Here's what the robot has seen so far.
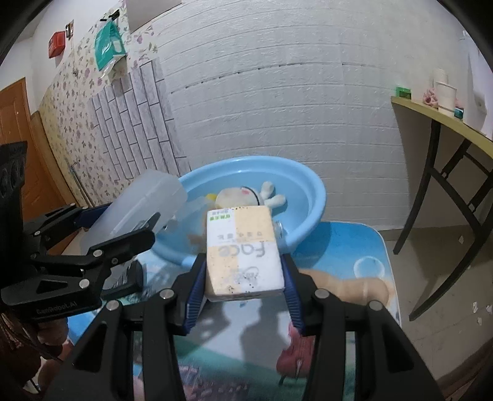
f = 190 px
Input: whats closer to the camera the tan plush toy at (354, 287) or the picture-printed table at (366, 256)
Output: The tan plush toy
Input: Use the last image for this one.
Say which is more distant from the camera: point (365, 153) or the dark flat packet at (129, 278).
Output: Point (365, 153)
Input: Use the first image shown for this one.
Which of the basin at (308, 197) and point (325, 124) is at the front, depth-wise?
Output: The basin at (308, 197)
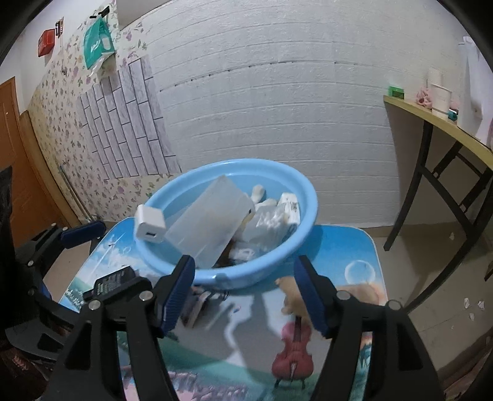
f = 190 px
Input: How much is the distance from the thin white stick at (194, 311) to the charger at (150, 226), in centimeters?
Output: About 11.4 cm
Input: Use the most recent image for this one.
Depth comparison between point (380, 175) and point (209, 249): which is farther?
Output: Point (380, 175)
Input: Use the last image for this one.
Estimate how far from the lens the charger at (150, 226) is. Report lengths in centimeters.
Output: About 20.4 cm
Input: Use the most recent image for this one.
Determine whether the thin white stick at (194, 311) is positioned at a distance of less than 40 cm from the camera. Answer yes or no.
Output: Yes
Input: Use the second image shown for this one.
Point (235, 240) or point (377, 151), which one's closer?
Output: Point (235, 240)
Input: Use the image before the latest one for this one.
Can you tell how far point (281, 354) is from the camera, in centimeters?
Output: About 15.2 cm
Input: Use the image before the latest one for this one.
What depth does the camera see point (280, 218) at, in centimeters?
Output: About 31.9 cm
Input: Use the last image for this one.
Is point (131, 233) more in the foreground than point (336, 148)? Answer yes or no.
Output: Yes
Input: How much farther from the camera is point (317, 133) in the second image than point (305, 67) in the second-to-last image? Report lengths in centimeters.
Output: 13.7 cm
